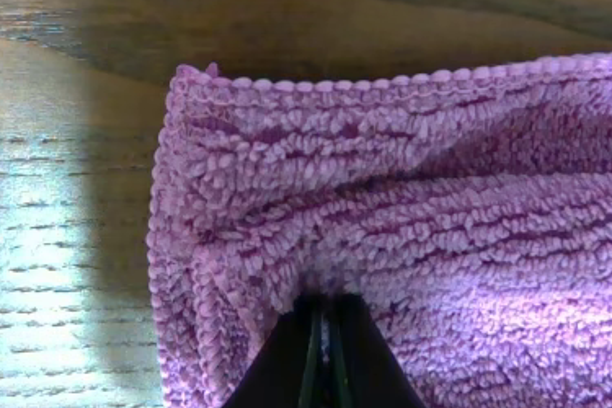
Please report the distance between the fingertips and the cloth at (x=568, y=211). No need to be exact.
It's 5 centimetres.
